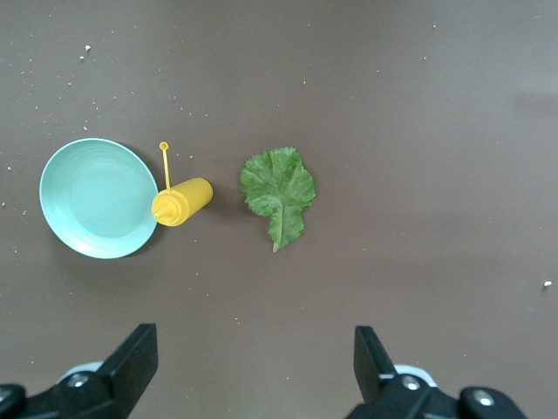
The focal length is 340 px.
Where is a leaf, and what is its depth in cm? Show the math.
Pixel: (275, 183)
Edge pixels: (259, 155), (302, 229)
Apparent size = sqrt((302 - 259)^2 + (229 - 155)^2) = 86 px
Real size: about 13.9 cm
Distance = focal length * real size / apparent size = 340 * 13.9 / 86 = 55.0 cm
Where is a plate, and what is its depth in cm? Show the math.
Pixel: (98, 188)
Edge pixels: (96, 256), (99, 139)
Apparent size = sqrt((99 - 96)^2 + (256 - 139)^2) = 117 px
Real size: about 19.5 cm
Distance = focal length * real size / apparent size = 340 * 19.5 / 117 = 56.7 cm
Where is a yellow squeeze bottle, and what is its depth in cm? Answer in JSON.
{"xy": [177, 202], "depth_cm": 41.3}
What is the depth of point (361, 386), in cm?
13.6
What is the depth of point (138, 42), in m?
0.516
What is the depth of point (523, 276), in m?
0.572
